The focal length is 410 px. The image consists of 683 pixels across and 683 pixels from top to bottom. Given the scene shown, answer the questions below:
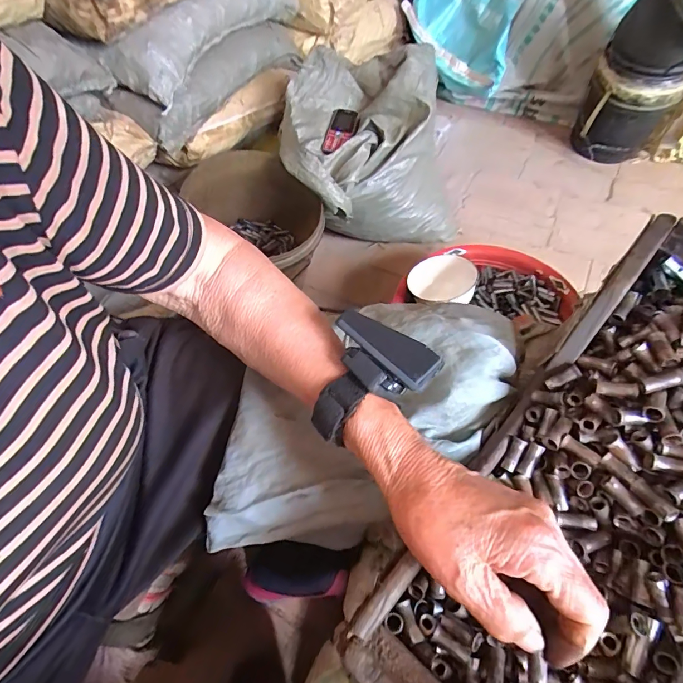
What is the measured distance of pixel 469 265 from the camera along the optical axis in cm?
79.8

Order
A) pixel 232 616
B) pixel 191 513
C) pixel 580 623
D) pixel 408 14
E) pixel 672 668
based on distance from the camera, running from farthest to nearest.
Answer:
pixel 408 14 → pixel 232 616 → pixel 191 513 → pixel 672 668 → pixel 580 623

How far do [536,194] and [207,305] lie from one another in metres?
1.140

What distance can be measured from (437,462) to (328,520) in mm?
128

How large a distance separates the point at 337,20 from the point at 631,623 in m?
1.226

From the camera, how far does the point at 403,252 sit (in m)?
1.074

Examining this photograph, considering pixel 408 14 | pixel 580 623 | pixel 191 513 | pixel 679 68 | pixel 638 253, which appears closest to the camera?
pixel 580 623

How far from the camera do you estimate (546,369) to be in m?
0.324

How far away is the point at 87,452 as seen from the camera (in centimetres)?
25.0

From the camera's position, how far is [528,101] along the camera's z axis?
131.8 cm

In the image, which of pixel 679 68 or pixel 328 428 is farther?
pixel 679 68

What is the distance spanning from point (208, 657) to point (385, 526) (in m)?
0.512

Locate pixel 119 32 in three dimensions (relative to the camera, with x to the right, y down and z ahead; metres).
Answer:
(-0.365, -0.509, 0.681)

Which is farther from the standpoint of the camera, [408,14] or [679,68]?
[408,14]

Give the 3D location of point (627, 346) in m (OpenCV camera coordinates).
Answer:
(0.210, 0.003, 0.304)

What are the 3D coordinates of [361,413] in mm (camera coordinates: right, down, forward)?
(13, 46, 262)

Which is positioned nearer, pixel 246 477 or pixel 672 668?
pixel 672 668

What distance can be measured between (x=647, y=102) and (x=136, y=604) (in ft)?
4.769

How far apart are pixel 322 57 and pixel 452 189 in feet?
1.731

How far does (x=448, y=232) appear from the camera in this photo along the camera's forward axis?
3.476 ft

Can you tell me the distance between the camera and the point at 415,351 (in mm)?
260

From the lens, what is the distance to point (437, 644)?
0.275 metres

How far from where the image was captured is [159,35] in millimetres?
710
